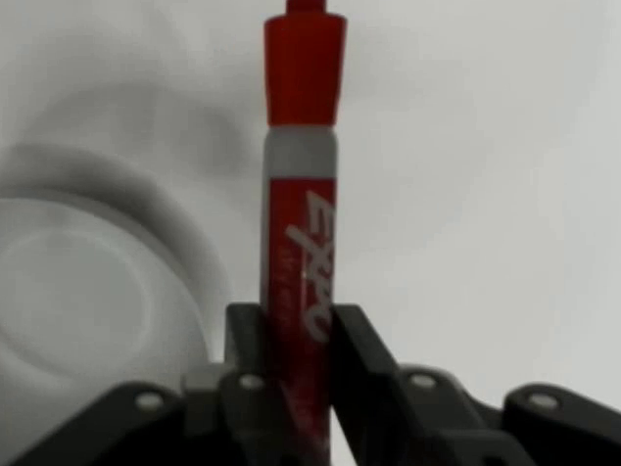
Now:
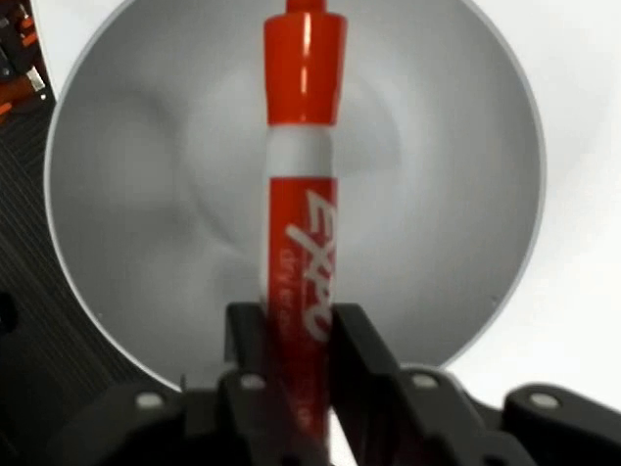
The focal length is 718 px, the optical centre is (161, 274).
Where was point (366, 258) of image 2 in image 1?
[142, 353]
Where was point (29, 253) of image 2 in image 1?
hidden
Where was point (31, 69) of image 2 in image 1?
out of view
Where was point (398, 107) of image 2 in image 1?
[117, 248]
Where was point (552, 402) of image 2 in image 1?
on the gripper
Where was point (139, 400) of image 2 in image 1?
on the gripper
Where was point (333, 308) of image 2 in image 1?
on the gripper
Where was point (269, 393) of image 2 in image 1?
on the gripper
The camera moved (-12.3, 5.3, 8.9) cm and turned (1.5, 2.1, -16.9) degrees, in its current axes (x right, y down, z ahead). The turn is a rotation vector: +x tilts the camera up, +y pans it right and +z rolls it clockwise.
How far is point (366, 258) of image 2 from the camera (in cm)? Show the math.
Same point in image 1: (142, 353)
Lens distortion: small
Without the rotation = (142, 353) rotated by (-1.5, -2.1, 16.9) degrees = (91, 359)
Shift in x = 91 - 366 = -275 px
Pixels from centre = 91 - 161 = -70 px
Depth = (focal length * move right - pixels from centre * move ahead) / shift = (718 * (-12.3) - (-70) * 8.9) / (-275) = (-8831.4 - (-623)) / (-275) = -8208.4 / (-275) = 29.8 cm
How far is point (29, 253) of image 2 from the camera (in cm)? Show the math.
Same point in image 1: hidden, so can't triangulate
Estimated depth: about 116.8 cm
